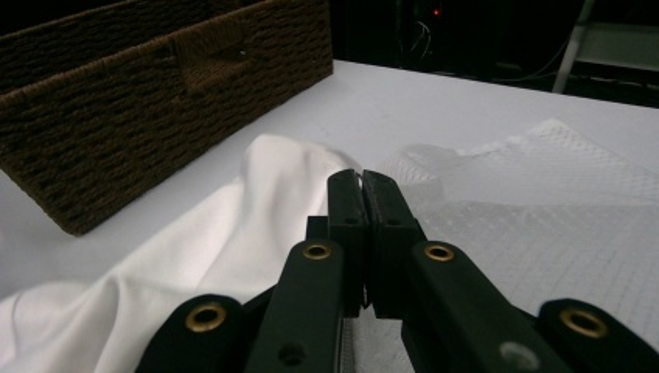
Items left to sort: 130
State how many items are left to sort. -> 130 items
camera to pixel (36,215) distance pls -> approx. 32.1 cm
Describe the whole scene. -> A dark gripper with brass-coloured rings at its joints reaches over a pale tabletop, its jaws close together. Smooth white fabric and a sheer, textured white material lie on the table, and a brown woven basket stands nearby. The background beyond the table is mostly dark, with a small red light.
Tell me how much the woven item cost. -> I can't tell its price from the photo.
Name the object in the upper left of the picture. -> A brown woven basket
Quick one: pixel (202,137) or the point @ (193,249), which is farther out from the camera? -> pixel (202,137)
